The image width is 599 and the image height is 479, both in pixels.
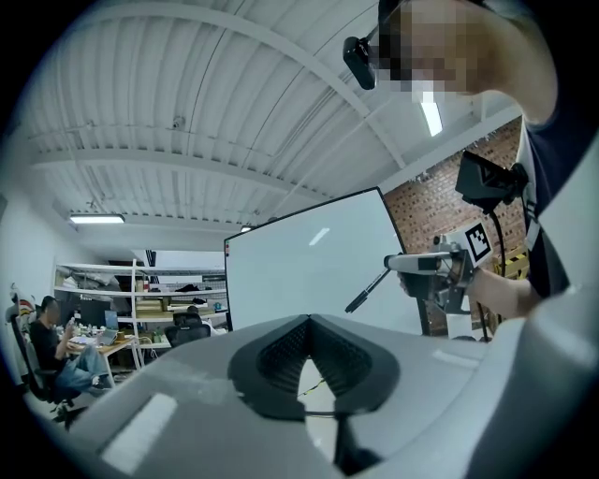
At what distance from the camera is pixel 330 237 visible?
2.584 feet

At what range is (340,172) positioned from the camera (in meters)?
2.156

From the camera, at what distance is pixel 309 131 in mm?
1392

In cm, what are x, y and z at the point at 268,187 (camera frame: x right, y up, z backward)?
(-49.0, 79.6, -192.9)

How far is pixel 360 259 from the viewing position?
706mm

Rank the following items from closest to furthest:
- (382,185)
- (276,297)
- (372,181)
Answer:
(276,297) < (382,185) < (372,181)

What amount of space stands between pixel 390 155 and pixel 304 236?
88.35 inches

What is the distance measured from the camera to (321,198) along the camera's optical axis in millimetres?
2598

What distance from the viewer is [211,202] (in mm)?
2178

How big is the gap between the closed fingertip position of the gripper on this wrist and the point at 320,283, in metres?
0.668

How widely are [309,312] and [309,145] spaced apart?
1813 mm

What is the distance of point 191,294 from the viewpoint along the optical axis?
193.5 centimetres

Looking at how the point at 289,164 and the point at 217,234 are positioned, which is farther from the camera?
the point at 217,234

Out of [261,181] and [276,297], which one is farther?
[261,181]

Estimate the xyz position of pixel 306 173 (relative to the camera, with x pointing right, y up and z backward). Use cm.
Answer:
(6.7, 107.5, -205.9)

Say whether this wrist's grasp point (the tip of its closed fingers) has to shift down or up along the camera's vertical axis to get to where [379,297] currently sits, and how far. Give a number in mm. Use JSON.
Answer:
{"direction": "down", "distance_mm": 219}

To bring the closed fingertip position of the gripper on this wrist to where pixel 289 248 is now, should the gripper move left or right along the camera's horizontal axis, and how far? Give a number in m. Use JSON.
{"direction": "left", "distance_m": 0.084}

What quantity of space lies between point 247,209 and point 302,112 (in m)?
1.921

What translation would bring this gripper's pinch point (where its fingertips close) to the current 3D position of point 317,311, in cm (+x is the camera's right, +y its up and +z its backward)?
(7.6, -31.6, -60.7)

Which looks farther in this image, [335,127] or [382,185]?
[382,185]

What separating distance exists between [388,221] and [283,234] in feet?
2.060

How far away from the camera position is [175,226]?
7.243ft

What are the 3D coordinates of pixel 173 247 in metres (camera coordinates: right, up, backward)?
(-2.839, -0.104, -2.491)

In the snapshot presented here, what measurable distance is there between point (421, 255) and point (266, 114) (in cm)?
171.4

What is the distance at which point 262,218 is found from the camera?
2.983 metres

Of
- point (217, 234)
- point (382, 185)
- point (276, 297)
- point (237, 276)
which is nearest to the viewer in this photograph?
point (276, 297)

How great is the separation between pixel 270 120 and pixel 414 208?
226.9 centimetres
